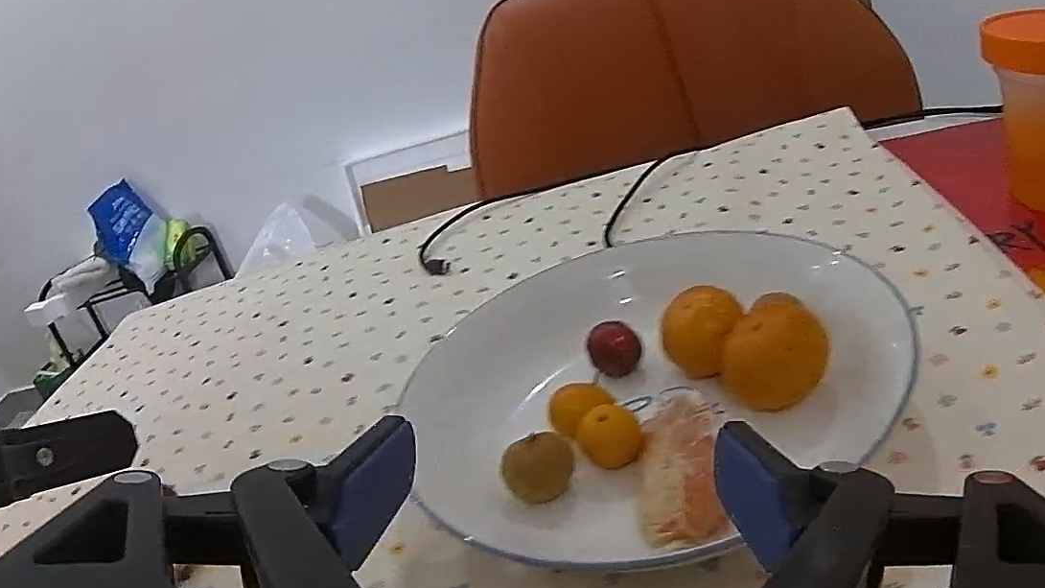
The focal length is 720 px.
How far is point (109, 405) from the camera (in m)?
0.455
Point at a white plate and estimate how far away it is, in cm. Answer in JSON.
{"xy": [479, 390], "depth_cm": 31.8}
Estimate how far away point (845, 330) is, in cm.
28.1
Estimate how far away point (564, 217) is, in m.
0.528
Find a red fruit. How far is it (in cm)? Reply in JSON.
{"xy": [613, 347], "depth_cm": 31.8}
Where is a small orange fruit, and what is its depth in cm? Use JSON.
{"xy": [607, 438], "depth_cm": 26.2}
